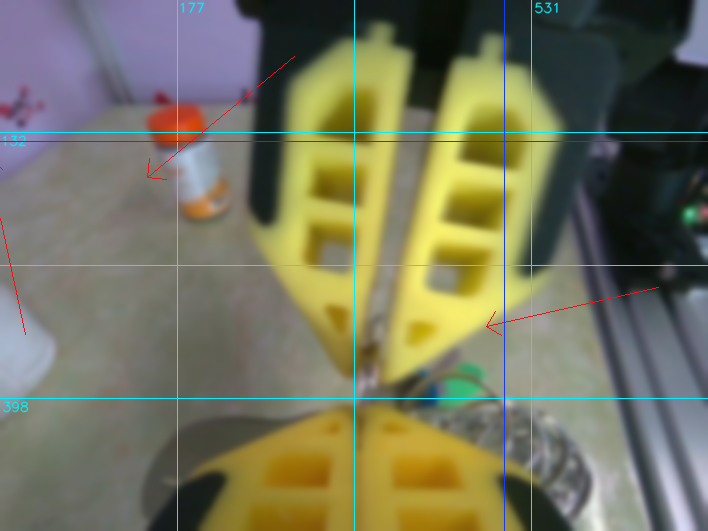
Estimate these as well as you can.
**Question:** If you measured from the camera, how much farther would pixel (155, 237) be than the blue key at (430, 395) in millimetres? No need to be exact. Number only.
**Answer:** 176

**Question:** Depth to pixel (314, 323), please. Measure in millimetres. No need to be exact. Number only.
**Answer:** 85

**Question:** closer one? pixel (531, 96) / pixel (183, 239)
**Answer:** pixel (531, 96)

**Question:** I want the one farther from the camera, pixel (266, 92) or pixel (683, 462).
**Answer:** pixel (683, 462)

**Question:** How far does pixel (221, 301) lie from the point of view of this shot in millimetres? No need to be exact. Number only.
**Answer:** 376

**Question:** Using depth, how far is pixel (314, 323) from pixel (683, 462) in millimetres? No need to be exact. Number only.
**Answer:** 278

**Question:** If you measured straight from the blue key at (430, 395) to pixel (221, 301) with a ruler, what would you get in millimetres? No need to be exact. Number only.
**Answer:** 198

